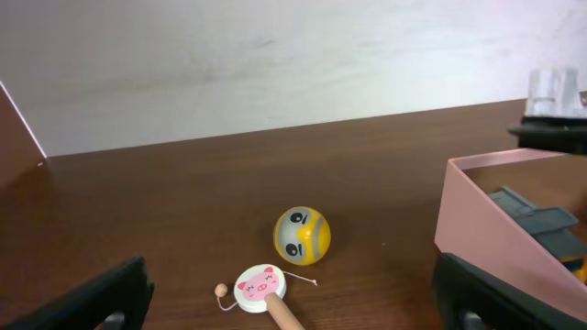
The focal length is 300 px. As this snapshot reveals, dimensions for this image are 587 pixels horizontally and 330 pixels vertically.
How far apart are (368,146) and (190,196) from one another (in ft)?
1.00

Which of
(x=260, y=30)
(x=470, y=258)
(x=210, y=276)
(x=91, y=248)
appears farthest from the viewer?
(x=260, y=30)

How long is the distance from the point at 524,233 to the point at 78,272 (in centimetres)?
43.3

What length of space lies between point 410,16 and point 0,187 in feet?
2.72

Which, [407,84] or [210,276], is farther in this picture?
[407,84]

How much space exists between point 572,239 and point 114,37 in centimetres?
69.8

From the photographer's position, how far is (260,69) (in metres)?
0.58

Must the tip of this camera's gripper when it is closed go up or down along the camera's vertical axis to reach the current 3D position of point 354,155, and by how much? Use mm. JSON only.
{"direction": "up", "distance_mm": 52}

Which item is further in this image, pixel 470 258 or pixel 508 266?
pixel 470 258

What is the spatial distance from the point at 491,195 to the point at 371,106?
1.267 feet

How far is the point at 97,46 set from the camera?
556mm

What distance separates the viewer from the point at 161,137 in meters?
0.65

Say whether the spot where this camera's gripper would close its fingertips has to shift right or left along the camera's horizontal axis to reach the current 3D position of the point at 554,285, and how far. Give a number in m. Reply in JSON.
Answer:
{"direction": "right", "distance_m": 0.143}

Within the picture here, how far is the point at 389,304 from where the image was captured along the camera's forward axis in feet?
0.86

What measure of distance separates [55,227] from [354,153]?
467 millimetres

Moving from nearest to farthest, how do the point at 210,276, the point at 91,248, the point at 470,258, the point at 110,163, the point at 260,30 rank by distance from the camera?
the point at 470,258 < the point at 210,276 < the point at 91,248 < the point at 260,30 < the point at 110,163

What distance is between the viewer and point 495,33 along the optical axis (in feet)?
1.81

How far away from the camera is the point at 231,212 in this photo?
1.331 ft

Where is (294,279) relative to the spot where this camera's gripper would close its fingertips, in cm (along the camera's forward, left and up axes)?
(20.3, -0.1, -7.9)

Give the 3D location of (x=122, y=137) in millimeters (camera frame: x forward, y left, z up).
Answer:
(649, 378, 62)

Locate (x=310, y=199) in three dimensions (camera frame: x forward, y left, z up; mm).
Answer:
(408, -21, -45)

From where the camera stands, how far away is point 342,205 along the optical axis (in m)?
0.39

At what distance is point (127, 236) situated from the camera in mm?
389

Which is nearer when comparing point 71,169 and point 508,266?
point 508,266

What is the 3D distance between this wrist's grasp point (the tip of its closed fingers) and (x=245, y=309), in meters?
0.20

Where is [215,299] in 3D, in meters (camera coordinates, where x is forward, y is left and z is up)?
(0.289, 0.077, -0.130)

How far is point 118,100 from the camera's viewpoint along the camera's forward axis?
607mm
